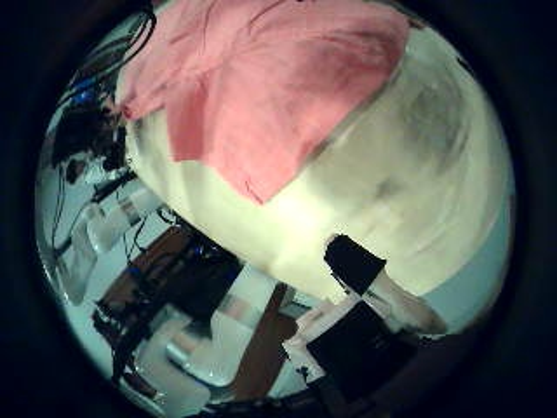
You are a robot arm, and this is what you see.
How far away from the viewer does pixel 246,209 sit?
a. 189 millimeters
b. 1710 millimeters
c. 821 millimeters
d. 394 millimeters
a. 189 millimeters
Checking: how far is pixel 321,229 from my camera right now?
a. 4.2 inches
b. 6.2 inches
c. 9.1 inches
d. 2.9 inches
b. 6.2 inches
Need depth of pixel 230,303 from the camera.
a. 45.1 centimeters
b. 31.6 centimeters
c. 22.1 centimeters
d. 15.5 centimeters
c. 22.1 centimeters
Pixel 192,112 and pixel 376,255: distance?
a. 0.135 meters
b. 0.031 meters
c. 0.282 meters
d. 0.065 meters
c. 0.282 meters
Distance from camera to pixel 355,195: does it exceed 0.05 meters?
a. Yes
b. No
a. Yes
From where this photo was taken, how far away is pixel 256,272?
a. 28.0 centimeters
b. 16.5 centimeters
a. 28.0 centimeters
